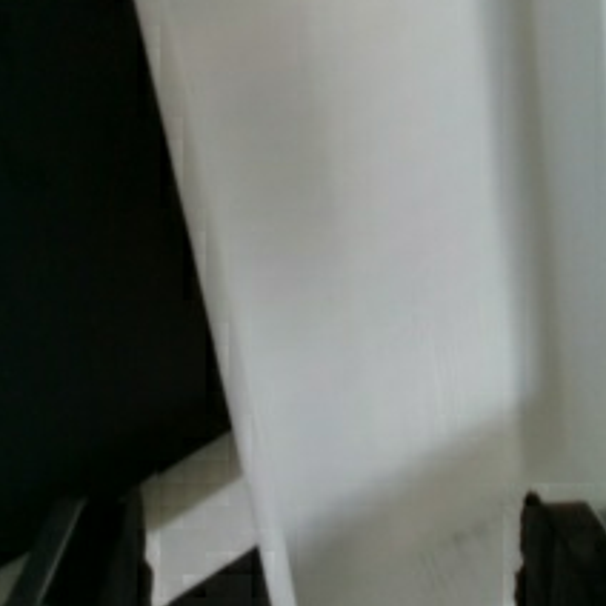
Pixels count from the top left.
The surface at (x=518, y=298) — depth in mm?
around 247 mm
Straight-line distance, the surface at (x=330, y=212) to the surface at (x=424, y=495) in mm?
around 98 mm
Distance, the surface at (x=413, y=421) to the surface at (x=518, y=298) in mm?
around 71 mm
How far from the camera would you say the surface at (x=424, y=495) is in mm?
around 239 mm
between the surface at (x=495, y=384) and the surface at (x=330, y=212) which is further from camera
the surface at (x=495, y=384)
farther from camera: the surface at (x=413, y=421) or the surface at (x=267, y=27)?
the surface at (x=413, y=421)
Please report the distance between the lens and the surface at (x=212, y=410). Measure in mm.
around 223 mm
